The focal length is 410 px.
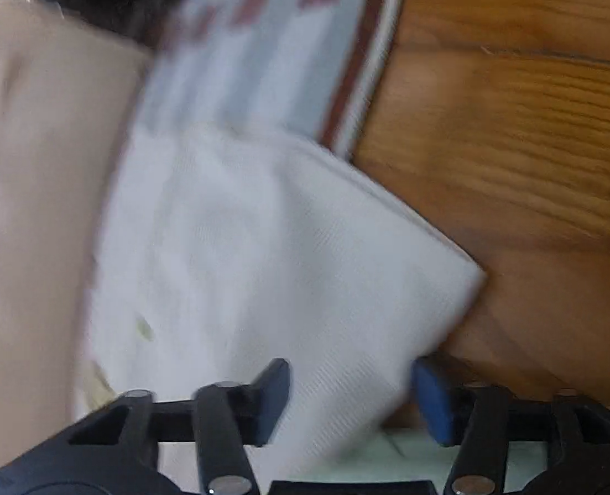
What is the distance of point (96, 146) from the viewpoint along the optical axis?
0.636 m

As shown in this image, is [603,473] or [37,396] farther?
[37,396]

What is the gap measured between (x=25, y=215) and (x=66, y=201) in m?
0.083

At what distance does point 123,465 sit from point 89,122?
70.3 cm

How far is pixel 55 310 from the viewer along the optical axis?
0.667m

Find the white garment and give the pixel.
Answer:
[269,267]

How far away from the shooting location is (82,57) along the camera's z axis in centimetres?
55.7

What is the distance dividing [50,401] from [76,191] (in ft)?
1.403

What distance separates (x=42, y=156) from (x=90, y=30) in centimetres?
22.8

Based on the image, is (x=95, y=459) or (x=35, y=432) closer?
(x=95, y=459)

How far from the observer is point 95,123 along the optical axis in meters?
0.620

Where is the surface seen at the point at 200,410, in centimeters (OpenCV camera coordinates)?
(-2.4, 3.6, 8.4)

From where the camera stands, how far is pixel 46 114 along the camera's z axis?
1.883 ft

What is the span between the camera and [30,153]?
1.908 feet

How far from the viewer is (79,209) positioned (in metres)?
0.655

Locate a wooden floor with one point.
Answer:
(606, 112)

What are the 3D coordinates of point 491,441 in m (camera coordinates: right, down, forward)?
(0.033, 0.035, 0.063)

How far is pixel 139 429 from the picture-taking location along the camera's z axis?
0.233 ft
